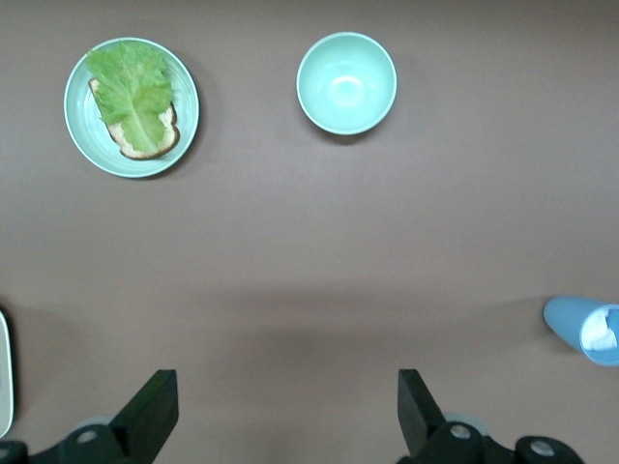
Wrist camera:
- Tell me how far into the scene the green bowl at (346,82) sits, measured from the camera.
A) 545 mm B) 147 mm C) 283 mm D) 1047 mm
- A) 545 mm
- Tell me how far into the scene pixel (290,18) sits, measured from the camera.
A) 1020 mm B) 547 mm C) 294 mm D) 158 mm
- B) 547 mm
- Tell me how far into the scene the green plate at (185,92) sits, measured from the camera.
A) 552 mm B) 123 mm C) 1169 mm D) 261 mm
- A) 552 mm
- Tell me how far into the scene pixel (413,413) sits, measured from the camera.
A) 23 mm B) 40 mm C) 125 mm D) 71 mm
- C) 125 mm
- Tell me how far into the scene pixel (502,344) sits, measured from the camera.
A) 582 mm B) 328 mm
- A) 582 mm
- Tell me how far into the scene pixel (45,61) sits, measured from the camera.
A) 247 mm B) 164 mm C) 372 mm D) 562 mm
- D) 562 mm
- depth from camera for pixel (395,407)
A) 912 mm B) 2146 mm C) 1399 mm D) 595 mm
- D) 595 mm
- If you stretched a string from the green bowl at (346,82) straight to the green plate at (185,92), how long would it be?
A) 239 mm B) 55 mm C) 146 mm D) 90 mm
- A) 239 mm
